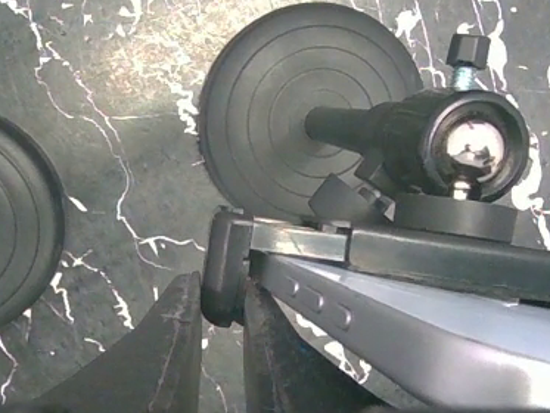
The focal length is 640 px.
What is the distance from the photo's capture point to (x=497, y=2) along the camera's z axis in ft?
1.09

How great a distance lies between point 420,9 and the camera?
32.5 centimetres

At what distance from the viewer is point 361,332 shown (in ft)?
0.30

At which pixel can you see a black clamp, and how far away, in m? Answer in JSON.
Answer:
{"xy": [223, 266], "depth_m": 0.131}

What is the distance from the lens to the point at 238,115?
311 mm

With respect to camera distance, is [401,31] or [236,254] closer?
[236,254]

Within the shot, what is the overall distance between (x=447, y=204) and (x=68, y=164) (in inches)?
8.39

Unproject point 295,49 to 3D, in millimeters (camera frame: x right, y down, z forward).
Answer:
(9, -76, 312)

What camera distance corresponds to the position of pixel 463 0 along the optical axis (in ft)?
1.08

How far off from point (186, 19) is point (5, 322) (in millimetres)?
169

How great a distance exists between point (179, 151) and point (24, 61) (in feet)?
0.28

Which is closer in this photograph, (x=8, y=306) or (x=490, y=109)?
(x=490, y=109)

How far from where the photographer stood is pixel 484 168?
0.15 meters

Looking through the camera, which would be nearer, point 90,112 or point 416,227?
point 416,227

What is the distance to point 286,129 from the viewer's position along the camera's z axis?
0.32 meters

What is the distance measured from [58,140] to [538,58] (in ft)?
0.81

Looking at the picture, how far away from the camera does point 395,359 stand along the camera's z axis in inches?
3.28

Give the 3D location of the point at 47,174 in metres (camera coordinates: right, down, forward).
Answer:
(-0.107, -0.015, 0.294)
